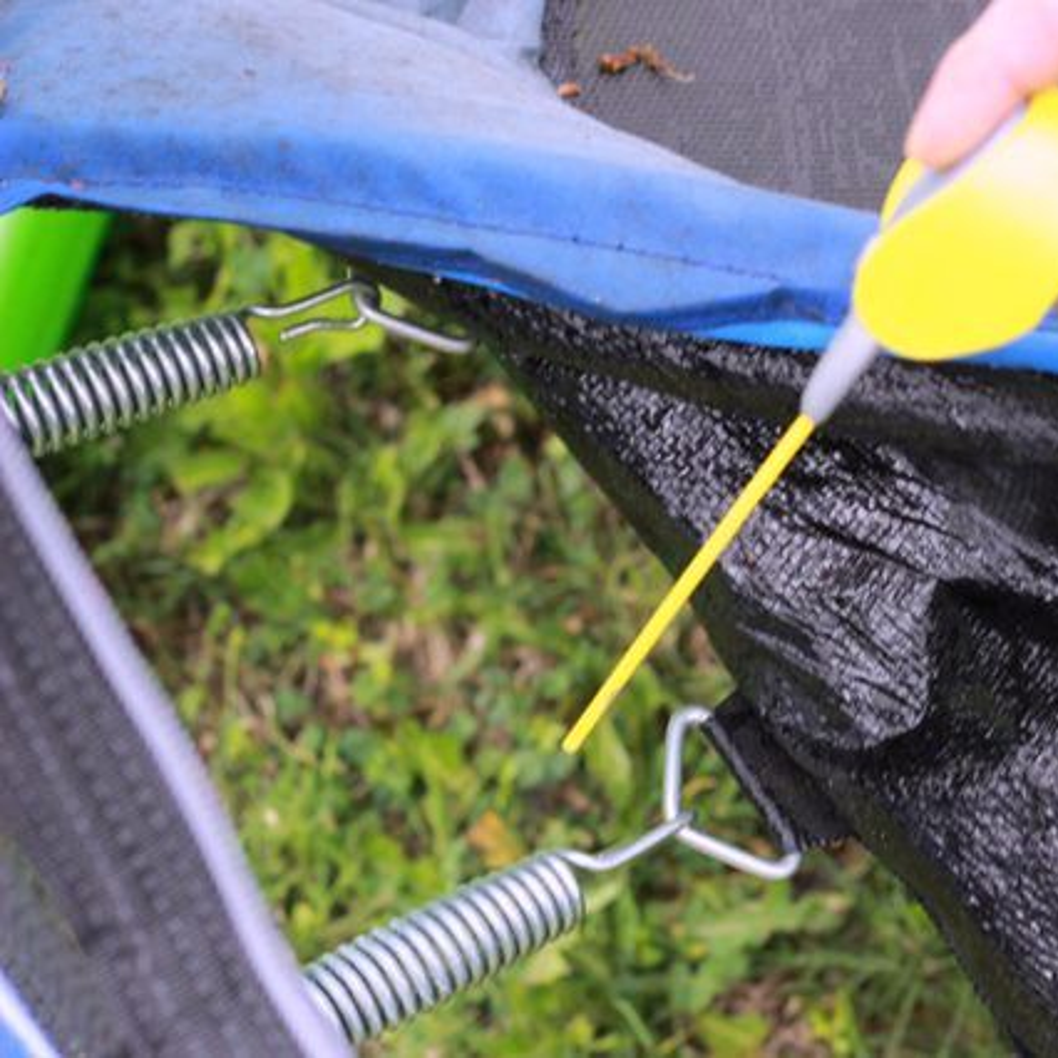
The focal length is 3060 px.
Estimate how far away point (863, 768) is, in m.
0.71
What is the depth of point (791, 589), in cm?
70.5
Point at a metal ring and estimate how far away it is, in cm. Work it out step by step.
Location: (699, 835)
Edge pixels: (669, 721), (766, 880)
Size in the image = √((766 − 669)² + (880 − 721)²) = 186 px
True size ≈ 4.3 cm
Depth = focal length × true size ÷ size in the image = 3060 × 4.3 ÷ 186 = 70.7 cm
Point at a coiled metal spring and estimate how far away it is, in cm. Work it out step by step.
Location: (502, 915)
Edge pixels: (324, 1009), (691, 820)
Size in the image = √((691 − 324)² + (1009 − 820)²) = 413 px
True size ≈ 8.9 cm
Depth = focal length × true size ÷ size in the image = 3060 × 8.9 ÷ 413 = 65.9 cm
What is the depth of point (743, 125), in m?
0.81
